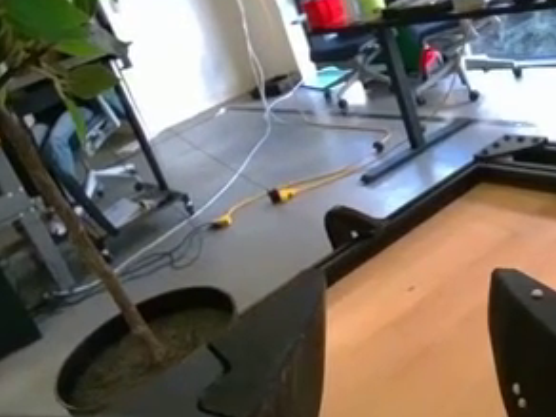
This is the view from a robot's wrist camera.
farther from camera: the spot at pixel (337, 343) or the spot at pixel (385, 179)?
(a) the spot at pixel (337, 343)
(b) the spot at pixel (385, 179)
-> b
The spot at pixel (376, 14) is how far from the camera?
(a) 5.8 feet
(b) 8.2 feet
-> b
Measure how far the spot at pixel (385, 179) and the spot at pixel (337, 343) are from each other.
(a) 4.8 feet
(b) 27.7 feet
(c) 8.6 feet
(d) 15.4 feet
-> c
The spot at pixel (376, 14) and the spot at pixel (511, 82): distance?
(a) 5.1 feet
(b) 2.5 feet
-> a
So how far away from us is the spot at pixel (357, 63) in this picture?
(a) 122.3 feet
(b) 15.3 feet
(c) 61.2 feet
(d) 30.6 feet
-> b
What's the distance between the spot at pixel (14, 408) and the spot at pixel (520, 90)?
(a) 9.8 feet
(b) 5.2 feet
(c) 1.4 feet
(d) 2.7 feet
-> a
